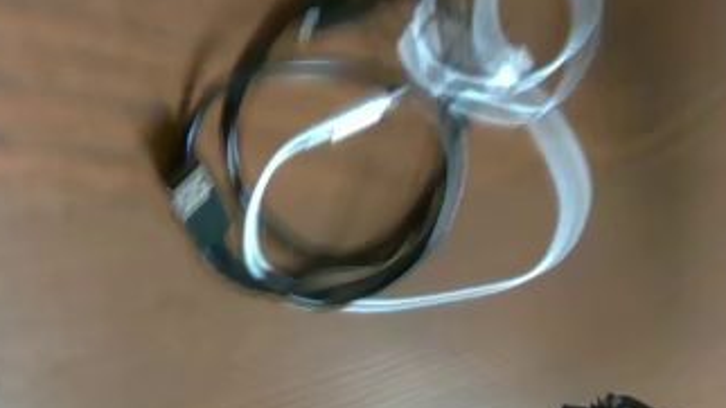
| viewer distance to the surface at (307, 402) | 0.299 m. |
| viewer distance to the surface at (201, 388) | 0.253 m. |
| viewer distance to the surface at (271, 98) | 0.241 m. |
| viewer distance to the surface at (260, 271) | 0.258 m. |
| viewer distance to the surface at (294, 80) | 0.246 m. |
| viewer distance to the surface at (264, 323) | 0.268 m. |
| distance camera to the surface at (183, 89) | 0.214 m. |
